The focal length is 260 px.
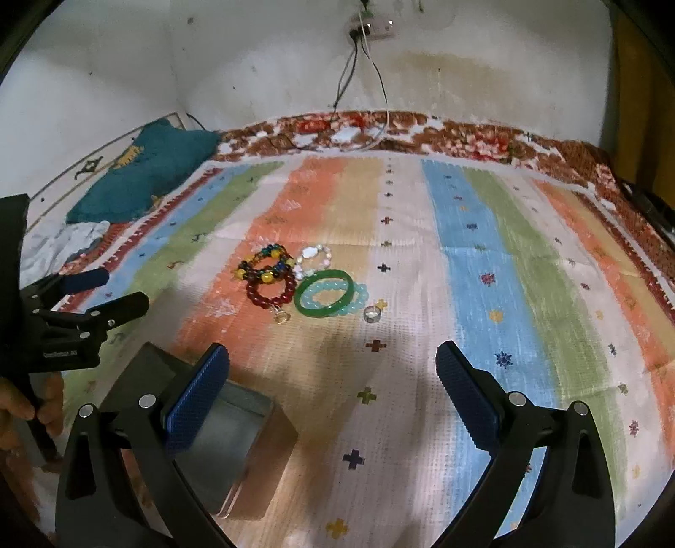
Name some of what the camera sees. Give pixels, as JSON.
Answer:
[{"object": "open grey metal tin", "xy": [218, 435]}]

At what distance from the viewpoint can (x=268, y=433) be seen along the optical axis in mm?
136

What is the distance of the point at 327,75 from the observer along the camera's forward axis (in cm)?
79.8

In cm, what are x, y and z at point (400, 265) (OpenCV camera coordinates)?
(8.3, -1.4, 33.0)

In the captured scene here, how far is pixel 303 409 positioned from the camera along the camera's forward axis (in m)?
0.202

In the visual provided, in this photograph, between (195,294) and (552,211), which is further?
(552,211)

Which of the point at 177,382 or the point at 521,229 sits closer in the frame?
the point at 177,382

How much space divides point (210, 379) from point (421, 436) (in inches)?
6.59

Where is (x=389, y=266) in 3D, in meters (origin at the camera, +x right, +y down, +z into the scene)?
(0.068, -0.013, 0.331)

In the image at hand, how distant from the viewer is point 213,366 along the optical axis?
3.53 inches

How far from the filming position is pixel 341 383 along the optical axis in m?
0.218

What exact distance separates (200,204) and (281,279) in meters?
0.387

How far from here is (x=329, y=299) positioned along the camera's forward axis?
0.298m

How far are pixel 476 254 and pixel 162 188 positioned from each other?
812mm

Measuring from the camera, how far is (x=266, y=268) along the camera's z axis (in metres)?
0.341

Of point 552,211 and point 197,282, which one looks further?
point 552,211

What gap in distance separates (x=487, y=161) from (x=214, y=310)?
0.799m

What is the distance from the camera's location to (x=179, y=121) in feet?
3.081
